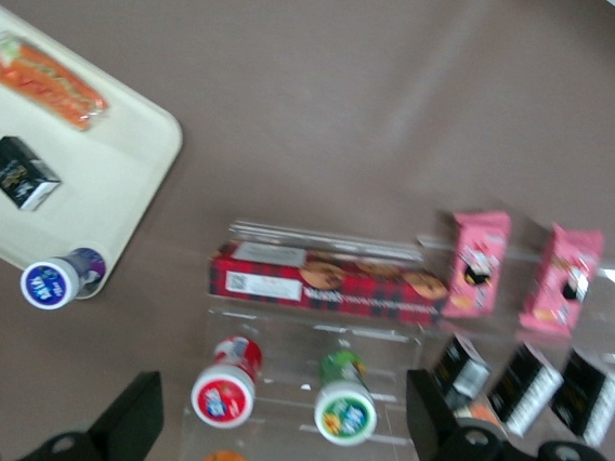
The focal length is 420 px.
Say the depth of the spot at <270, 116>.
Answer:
50.0 centimetres
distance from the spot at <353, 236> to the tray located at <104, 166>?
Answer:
31.8 centimetres
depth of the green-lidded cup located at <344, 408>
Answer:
37.2 centimetres
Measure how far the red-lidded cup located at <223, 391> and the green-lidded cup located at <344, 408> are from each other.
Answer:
10.9 centimetres
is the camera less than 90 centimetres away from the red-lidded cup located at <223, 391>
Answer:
Yes
